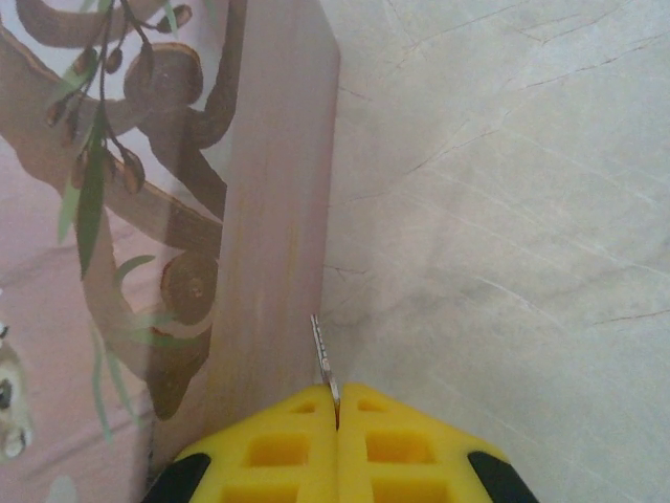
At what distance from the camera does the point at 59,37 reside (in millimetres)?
68

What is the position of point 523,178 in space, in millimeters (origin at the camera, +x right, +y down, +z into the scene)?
(61, -23, 129)

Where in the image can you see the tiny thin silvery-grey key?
(326,362)

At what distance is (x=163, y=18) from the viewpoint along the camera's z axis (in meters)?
0.07

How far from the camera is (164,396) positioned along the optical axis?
0.07 m

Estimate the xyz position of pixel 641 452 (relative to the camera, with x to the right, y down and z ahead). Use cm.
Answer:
(8.5, 5.4, 11.2)

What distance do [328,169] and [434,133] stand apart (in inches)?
1.50

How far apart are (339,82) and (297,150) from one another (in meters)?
0.05

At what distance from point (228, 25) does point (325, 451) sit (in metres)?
0.08

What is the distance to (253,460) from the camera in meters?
0.07

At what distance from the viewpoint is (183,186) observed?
6.8cm

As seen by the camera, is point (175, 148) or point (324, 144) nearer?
point (175, 148)

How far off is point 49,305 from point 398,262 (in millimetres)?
99

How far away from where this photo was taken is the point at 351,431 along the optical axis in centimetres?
7.0

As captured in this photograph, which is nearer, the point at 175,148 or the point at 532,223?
the point at 175,148

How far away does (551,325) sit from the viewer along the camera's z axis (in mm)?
122

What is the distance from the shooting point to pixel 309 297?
0.13m

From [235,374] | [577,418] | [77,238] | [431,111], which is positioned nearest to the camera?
[77,238]
